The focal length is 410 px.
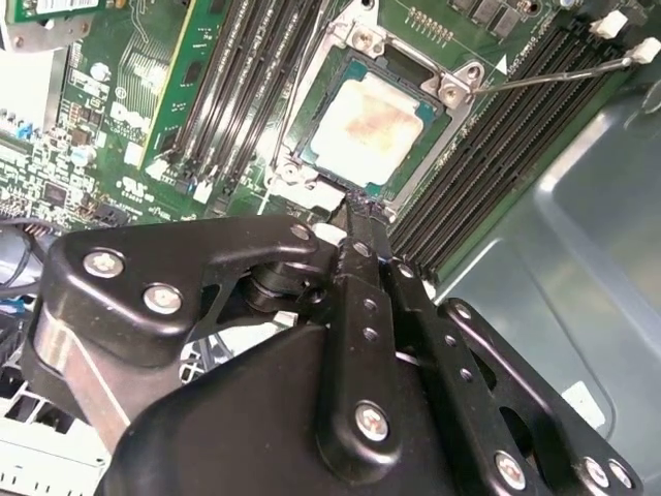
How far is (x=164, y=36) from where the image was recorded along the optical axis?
0.178 meters

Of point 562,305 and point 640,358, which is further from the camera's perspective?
point 562,305

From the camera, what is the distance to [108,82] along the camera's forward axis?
189 mm

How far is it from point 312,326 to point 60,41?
0.139 meters

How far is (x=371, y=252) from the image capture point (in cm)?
12.9

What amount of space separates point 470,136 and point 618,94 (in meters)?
0.067

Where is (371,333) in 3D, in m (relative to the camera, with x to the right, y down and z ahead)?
(0.009, 0.018, 0.083)

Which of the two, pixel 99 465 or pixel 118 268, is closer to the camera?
pixel 118 268

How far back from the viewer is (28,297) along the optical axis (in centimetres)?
27.1

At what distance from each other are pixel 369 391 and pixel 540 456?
1.95 inches

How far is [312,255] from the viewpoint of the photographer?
0.373ft

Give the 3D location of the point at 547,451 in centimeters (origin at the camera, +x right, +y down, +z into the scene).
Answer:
(4.7, 4.4, 8.7)

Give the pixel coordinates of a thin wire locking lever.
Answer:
(558, 76)

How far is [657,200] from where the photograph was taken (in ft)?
0.499

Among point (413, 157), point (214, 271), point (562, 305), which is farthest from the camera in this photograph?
point (413, 157)

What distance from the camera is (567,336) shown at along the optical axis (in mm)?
160

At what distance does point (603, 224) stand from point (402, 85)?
0.104 m

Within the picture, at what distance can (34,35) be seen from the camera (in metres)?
0.129

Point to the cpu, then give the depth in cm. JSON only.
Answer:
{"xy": [368, 123], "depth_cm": 18.9}
